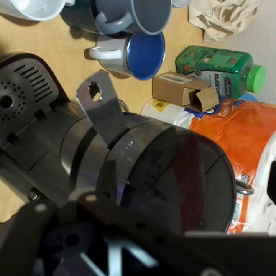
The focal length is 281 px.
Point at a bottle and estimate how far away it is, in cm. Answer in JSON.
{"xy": [214, 70], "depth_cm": 61.8}
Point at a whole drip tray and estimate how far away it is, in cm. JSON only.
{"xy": [5, 99], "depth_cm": 39.4}
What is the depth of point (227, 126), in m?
0.545
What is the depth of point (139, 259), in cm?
8.4
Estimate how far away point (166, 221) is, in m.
0.219
